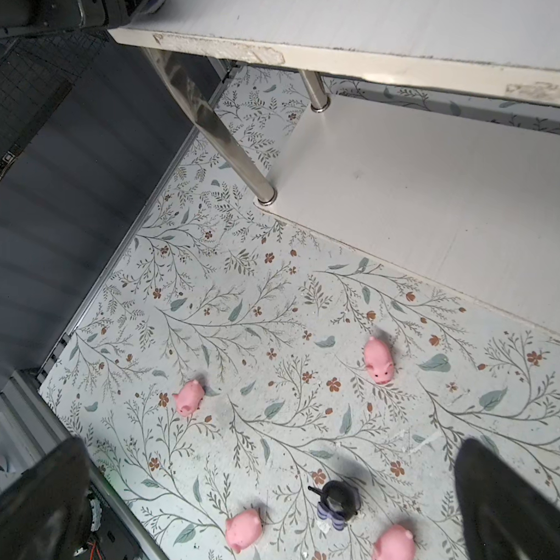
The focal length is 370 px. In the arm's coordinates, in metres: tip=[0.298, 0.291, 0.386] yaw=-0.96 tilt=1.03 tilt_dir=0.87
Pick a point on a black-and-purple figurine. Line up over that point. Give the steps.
Black-and-purple figurine: pixel (340, 500)
Spot straight below the gripper: (403, 463)
Gap right in the image ≈ -0.062 m
Gap up in the image ≈ -0.030 m
Image right, in the arm's axes = (cos(yaw), sin(yaw)) = (cos(-0.96), sin(-0.96)) = (0.574, -0.819)
Image up, in the arm's axes = (-sin(yaw), cos(yaw)) = (0.819, 0.574)
Move = gap right × image right + gap up × image up = -0.062 × (0.574, -0.819) + (-0.030) × (0.819, 0.574) = (-0.060, 0.034) m
Goal = tip + move = (0.298, 0.291) + (-0.060, 0.034) = (0.238, 0.325) m
Length of the move = √((-0.060)² + 0.034²) = 0.069 m
Lined up before moving (within 0.02 m)? 0.069 ≥ 0.02, so no
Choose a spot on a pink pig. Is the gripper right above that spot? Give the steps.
Pink pig: pixel (376, 352)
Spot straight below the gripper: (403, 463)
Gap right in the image ≈ -0.009 m
Gap up in the image ≈ 0.105 m
Image right, in the arm's axes = (cos(yaw), sin(yaw)) = (cos(-0.96), sin(-0.96)) = (0.574, -0.819)
Image up, in the arm's axes = (-sin(yaw), cos(yaw)) = (0.819, 0.574)
Move = gap right × image right + gap up × image up = -0.009 × (0.574, -0.819) + 0.105 × (0.819, 0.574) = (0.081, 0.068) m
Goal = tip + move = (0.298, 0.291) + (0.081, 0.068) = (0.379, 0.359) m
Length of the move = √(0.081² + 0.068²) = 0.106 m
Lined up (within 0.02 m)? 0.106 ≥ 0.02, so no
